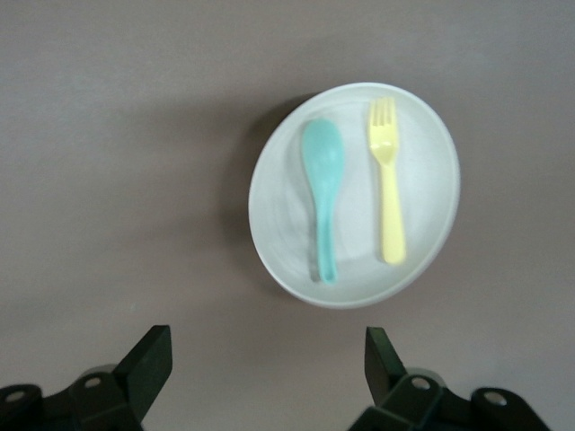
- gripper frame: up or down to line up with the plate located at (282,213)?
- Go up.
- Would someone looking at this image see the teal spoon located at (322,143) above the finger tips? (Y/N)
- Y.
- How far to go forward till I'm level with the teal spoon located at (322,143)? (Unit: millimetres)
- Something like 131 millimetres.
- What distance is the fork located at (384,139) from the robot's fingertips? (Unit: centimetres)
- Something like 21.6 centimetres.
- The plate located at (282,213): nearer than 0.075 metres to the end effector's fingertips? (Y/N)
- N
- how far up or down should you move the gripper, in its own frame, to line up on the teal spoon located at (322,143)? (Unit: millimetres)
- The gripper should go 113 millimetres up.
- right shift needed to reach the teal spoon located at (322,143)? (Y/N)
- Y
